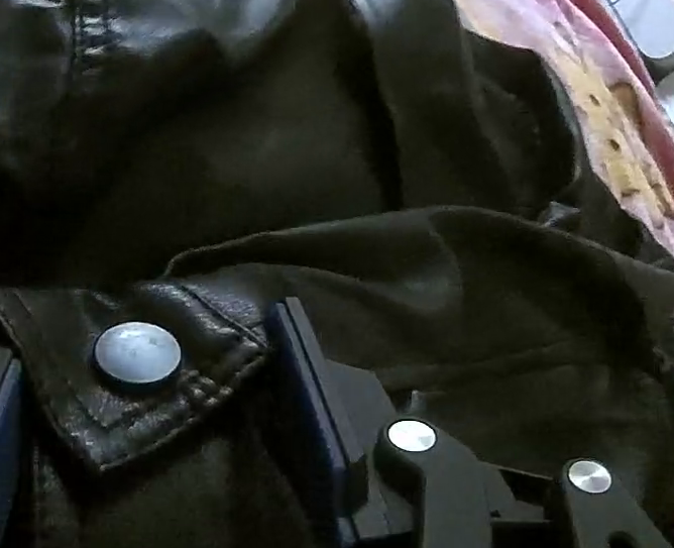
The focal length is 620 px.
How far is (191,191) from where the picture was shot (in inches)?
5.58

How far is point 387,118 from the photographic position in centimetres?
21.8

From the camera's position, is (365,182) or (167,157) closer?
(167,157)

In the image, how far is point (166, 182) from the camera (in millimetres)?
137

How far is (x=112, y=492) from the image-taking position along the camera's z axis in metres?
0.089

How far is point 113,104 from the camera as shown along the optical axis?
12.0 centimetres

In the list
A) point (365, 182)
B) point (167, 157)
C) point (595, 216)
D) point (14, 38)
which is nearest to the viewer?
point (14, 38)

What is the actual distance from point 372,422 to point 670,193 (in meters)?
0.579

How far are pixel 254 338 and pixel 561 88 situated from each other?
0.980ft

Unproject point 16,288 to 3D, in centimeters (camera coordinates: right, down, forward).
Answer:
(-5.3, 0.4, 9.5)

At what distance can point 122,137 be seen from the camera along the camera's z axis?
12.5 cm

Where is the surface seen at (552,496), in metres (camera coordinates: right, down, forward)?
(0.031, 0.031, 0.080)

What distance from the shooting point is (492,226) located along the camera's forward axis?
20.9cm

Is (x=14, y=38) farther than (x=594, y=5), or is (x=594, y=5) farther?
(x=594, y=5)

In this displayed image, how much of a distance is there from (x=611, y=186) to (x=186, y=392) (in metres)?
0.421

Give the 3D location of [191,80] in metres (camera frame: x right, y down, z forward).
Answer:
(-0.034, -0.046, 0.140)

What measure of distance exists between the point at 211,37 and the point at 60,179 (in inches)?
2.30

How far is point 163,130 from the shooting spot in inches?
5.43

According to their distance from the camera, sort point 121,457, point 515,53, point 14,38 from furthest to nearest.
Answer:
1. point 515,53
2. point 14,38
3. point 121,457

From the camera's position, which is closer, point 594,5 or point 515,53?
point 515,53

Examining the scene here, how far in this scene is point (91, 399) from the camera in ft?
0.295

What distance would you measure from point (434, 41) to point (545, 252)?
0.312 ft

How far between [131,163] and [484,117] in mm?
167
